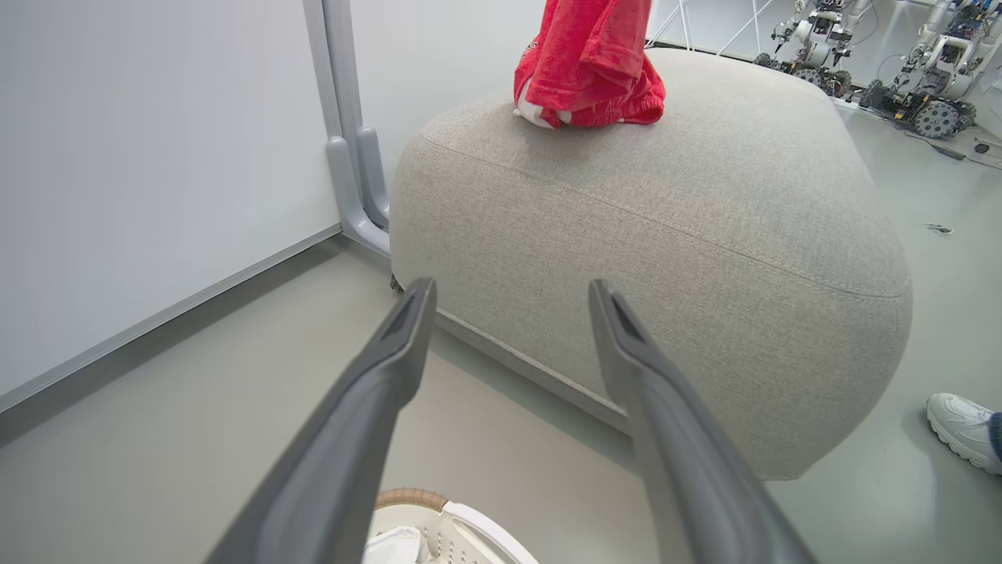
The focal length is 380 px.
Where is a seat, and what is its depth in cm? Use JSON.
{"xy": [665, 234], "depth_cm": 34.5}
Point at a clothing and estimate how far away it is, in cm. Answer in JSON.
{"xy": [587, 62], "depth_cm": 35.6}
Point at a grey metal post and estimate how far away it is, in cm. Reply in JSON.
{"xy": [358, 156], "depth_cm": 72.5}
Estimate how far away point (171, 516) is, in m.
0.41
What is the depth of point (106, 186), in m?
0.43
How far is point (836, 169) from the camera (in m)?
0.40
